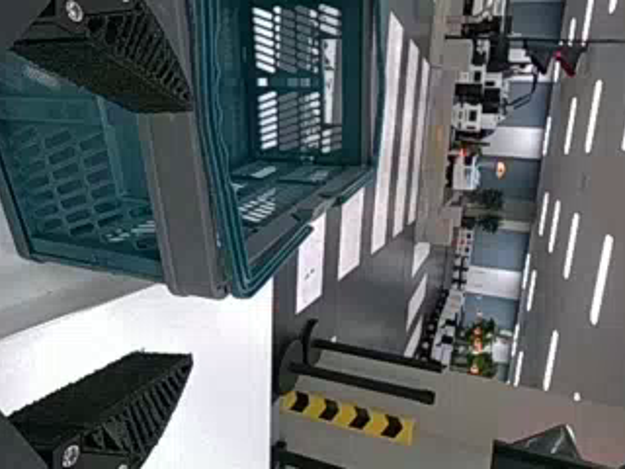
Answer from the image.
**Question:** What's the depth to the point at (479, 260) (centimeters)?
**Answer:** about 1365.0 cm

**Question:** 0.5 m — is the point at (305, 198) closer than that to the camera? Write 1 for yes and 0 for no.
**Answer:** 1

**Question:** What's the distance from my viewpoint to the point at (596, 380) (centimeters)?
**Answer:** about 510.8 cm

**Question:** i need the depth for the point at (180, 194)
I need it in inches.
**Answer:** about 8.7 in

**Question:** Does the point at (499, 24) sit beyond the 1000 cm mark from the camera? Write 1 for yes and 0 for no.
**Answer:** 0

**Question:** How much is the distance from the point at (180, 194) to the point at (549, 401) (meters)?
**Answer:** about 3.077 m

